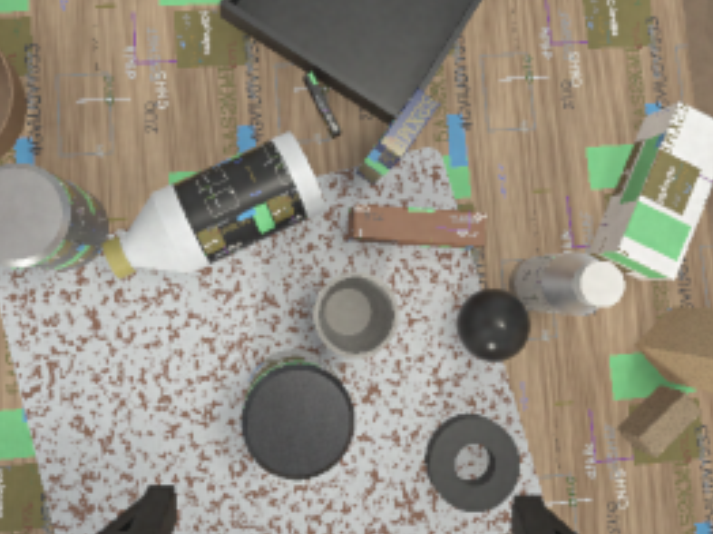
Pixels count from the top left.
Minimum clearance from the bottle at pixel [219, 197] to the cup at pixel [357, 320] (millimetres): 50 millimeters
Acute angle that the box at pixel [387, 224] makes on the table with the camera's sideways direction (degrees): 3°
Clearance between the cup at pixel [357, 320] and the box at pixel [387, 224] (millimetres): 26 millimeters
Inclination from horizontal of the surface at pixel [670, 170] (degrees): 1°
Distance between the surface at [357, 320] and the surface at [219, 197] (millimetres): 152 millimeters
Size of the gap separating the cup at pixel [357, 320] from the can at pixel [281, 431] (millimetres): 11 millimeters
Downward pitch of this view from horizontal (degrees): 83°
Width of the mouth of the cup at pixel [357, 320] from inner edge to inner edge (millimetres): 55 millimeters
